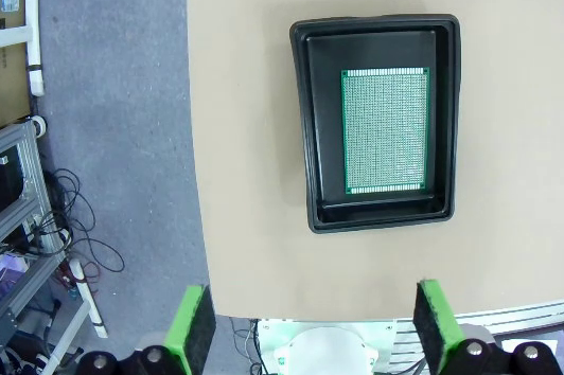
(1) Work out how far the ESD tray is from the camera's viewpoint.
Solution: 31.2 cm
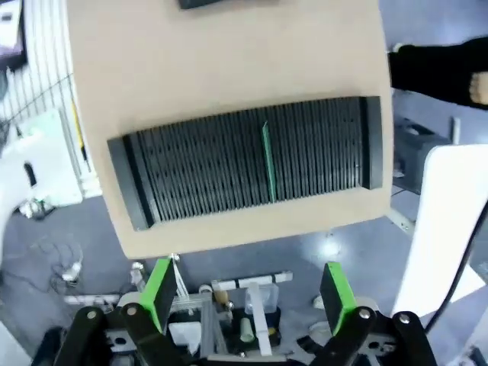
(2) Work out how far the slotted rack is from the camera's viewpoint.
Solution: 47.5 cm
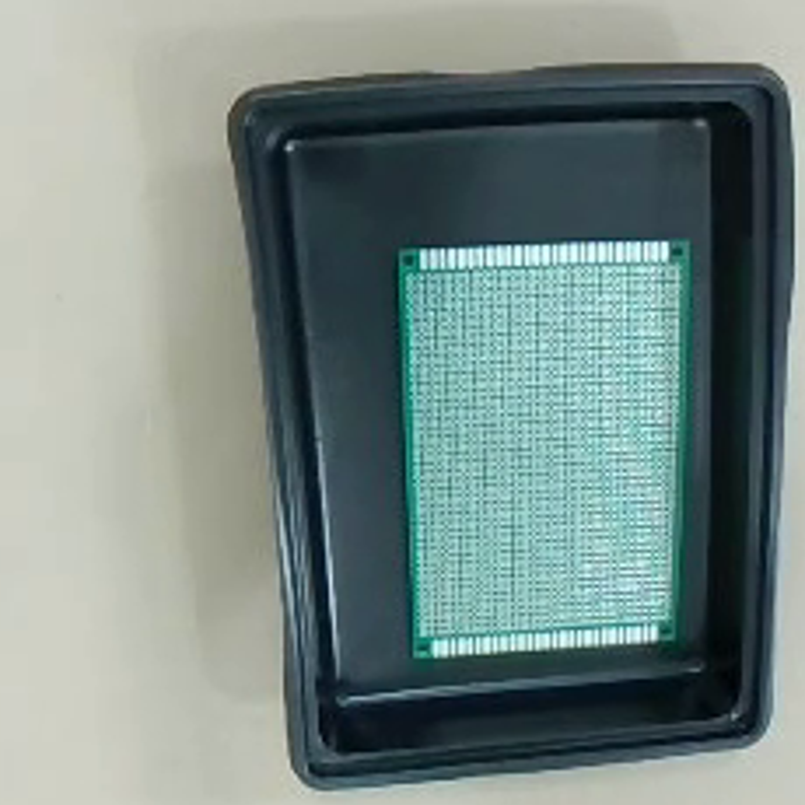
(3) Work out how far the tray is from the camera's viewpoint.
Solution: 31.2 cm
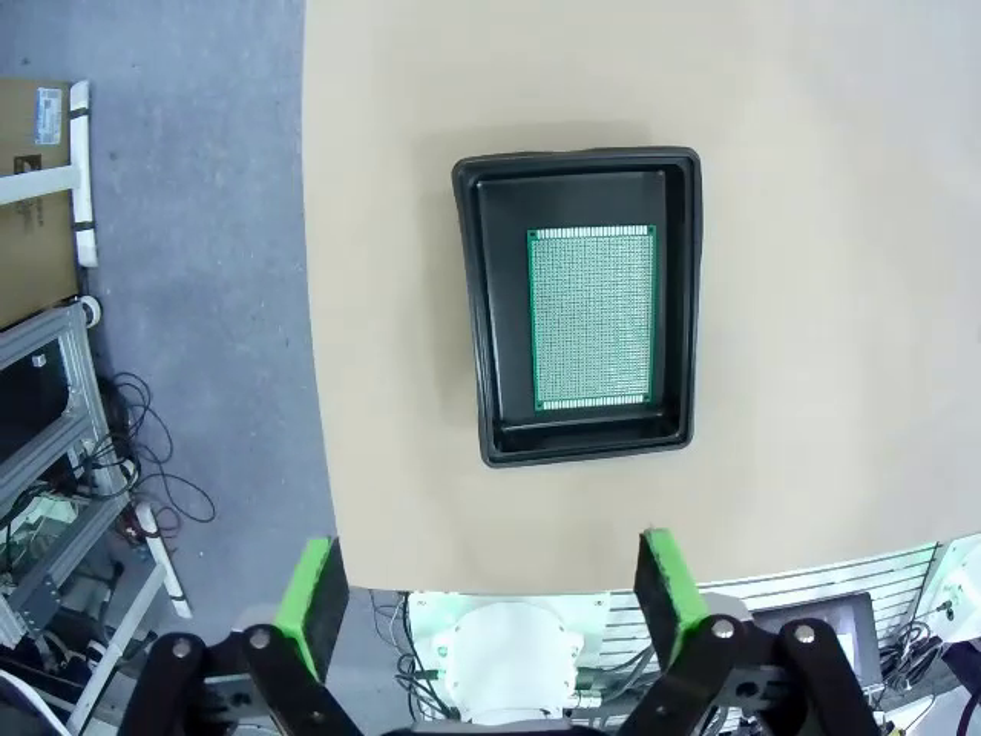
(4) Work out how far the tray is from the camera's viewpoint.
Solution: 30.9 cm
